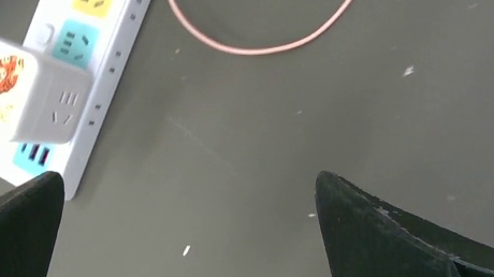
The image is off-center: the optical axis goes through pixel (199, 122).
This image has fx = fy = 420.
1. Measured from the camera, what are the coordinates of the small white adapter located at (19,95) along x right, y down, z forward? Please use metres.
(-0.106, -0.016, 0.248)
